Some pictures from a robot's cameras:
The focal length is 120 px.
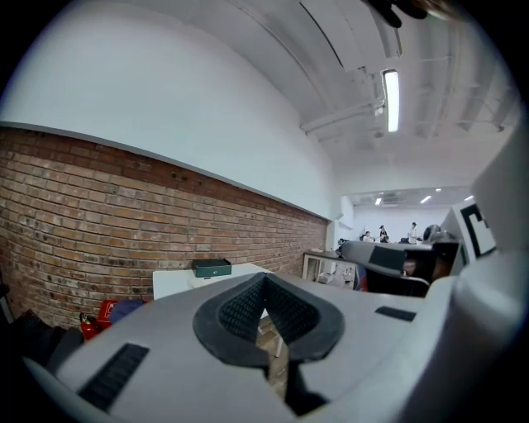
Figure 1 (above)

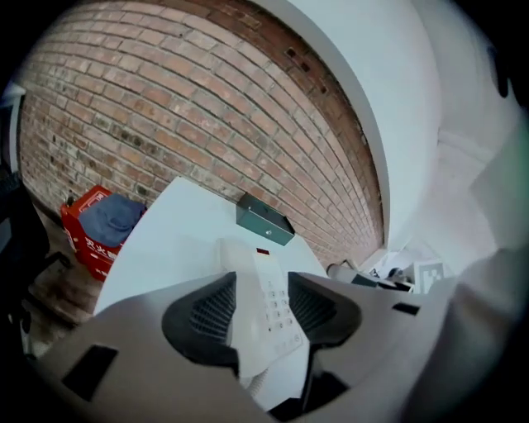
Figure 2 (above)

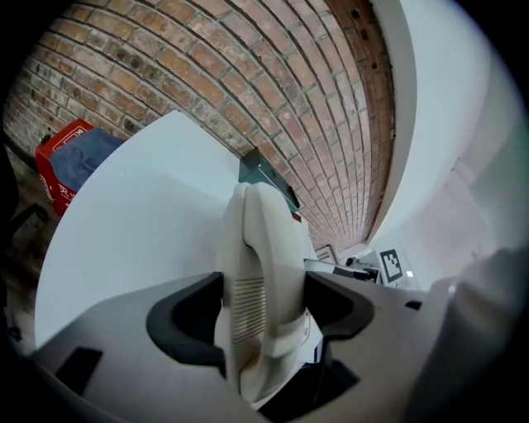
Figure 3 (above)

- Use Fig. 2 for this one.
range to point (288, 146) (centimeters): 47
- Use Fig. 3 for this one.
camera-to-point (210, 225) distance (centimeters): 20
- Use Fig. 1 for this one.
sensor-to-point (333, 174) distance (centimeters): 315
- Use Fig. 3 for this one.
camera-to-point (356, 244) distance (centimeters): 236
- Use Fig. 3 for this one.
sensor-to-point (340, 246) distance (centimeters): 201
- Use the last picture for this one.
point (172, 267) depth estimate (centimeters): 12
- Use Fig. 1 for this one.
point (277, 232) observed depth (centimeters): 149
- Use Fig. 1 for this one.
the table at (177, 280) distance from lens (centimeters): 57
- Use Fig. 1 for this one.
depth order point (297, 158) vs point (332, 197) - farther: point (332, 197)
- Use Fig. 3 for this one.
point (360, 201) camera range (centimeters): 89
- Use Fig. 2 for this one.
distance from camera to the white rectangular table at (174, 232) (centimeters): 24
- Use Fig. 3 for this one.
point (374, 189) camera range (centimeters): 79
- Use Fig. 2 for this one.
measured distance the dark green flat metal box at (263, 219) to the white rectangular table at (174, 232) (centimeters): 28
